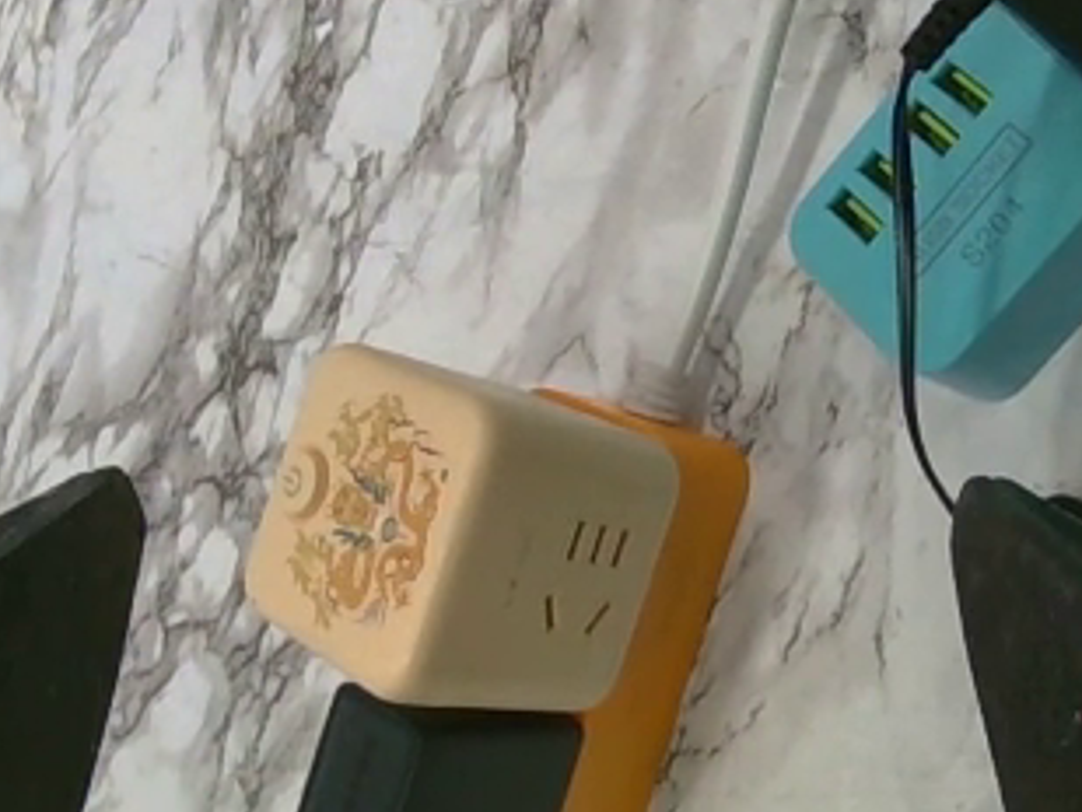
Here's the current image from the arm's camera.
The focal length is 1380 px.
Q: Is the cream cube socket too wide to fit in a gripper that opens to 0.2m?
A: no
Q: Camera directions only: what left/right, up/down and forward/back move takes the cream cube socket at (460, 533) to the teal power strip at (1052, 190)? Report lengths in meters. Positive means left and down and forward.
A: (-0.105, -0.060, +0.006)
